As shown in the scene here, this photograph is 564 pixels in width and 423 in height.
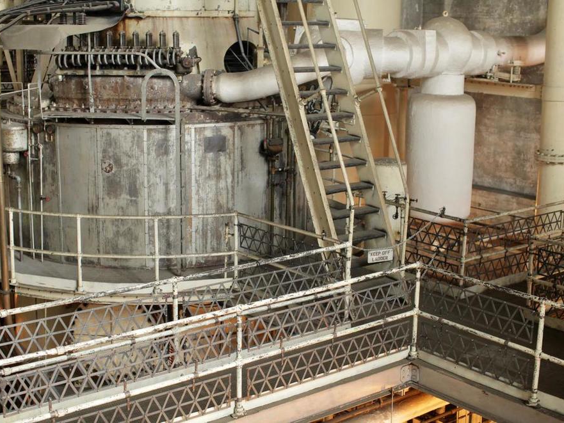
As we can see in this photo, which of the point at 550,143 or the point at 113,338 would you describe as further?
the point at 550,143

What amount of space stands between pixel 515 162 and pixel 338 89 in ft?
21.3

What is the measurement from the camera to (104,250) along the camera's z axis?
13364mm

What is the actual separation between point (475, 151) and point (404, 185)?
21.1 feet

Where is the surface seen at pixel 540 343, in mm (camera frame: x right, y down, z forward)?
(2502, 1282, 9036)

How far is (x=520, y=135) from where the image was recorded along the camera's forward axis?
57.9ft

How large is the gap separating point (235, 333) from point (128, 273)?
1.76m

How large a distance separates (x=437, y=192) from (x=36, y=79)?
6.70 metres

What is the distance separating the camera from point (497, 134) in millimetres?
18029

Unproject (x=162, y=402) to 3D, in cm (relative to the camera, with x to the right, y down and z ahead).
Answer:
(-121, 195, 945)

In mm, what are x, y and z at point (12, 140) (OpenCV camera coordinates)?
(-3699, -975, 12715)

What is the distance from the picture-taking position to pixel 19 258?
13.3m

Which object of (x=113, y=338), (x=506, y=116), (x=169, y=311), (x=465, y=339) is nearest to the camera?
(x=113, y=338)

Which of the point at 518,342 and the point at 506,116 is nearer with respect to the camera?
the point at 518,342

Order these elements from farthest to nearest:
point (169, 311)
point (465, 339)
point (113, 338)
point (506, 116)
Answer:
point (506, 116) → point (169, 311) → point (465, 339) → point (113, 338)

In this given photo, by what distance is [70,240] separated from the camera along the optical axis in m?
13.5

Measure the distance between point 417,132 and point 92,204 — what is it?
216 inches

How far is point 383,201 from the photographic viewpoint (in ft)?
40.5

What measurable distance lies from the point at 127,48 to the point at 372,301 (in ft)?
16.9

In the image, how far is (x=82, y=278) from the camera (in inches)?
498

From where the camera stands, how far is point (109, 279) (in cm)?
1275

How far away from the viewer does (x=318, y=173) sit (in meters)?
11.6

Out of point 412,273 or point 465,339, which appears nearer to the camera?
point 465,339
